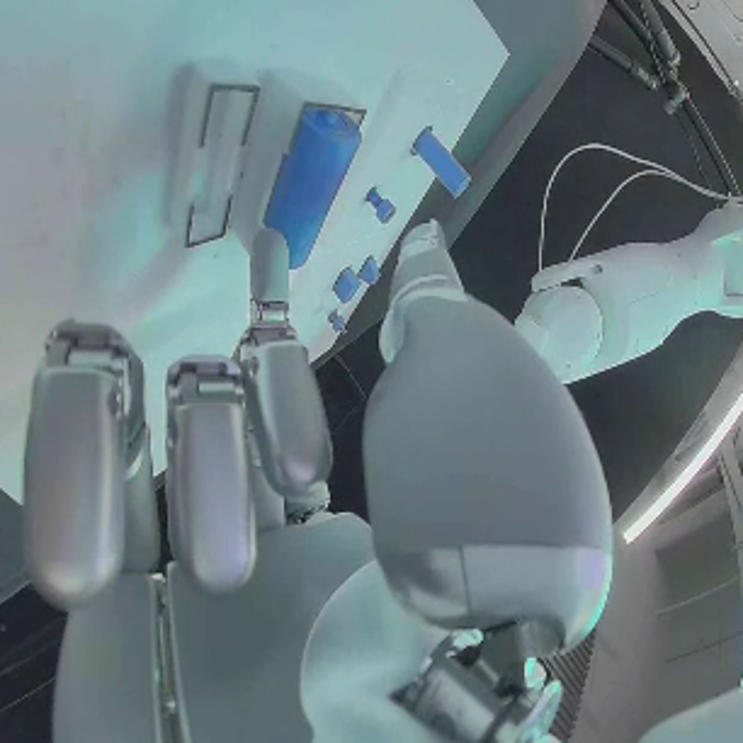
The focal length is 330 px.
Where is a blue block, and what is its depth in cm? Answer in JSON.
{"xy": [309, 183], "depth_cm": 12.3}
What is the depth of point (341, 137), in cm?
11.6
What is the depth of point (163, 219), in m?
0.116
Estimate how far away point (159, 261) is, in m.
0.129
